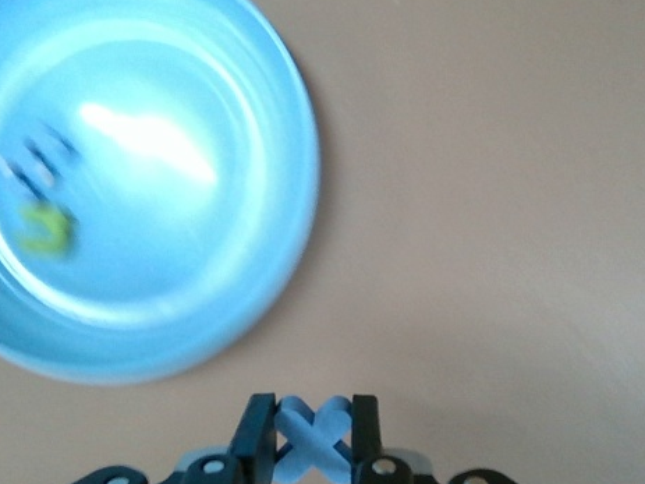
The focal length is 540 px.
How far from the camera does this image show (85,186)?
0.27m

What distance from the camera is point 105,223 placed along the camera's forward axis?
0.27m

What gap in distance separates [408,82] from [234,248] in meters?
0.12

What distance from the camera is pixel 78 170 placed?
0.879ft

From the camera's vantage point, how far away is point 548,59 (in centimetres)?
25.8

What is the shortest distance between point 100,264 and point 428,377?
0.17 metres

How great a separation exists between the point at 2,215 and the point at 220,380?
134 millimetres

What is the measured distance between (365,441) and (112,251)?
0.18 m

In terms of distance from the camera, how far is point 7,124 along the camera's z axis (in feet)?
0.88

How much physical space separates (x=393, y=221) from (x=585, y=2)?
0.468 feet

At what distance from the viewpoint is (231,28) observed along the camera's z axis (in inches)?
9.89

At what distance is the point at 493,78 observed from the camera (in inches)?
10.23

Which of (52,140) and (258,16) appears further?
(52,140)

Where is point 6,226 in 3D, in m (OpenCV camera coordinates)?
(-0.154, -0.008, 0.269)

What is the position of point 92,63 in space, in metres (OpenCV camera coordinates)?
(-0.112, -0.087, 0.266)

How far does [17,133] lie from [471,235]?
0.23 m

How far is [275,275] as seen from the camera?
0.808 ft

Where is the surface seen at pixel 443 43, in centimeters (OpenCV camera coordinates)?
(6.0, -9.7, 26.2)

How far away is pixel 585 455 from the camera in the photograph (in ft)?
0.83

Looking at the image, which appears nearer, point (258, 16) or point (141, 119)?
point (258, 16)

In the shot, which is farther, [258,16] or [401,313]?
[401,313]
